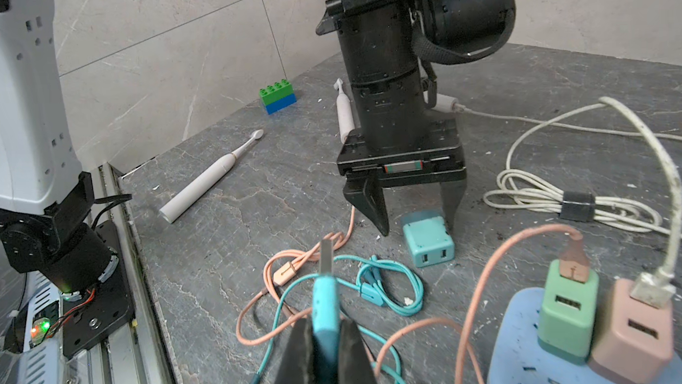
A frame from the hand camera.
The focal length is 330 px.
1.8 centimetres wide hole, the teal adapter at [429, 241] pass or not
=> no
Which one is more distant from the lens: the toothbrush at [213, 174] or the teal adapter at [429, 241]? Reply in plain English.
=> The toothbrush, it's more distant.
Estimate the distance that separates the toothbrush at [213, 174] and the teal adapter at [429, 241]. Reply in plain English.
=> That's roughly 34.3 centimetres.
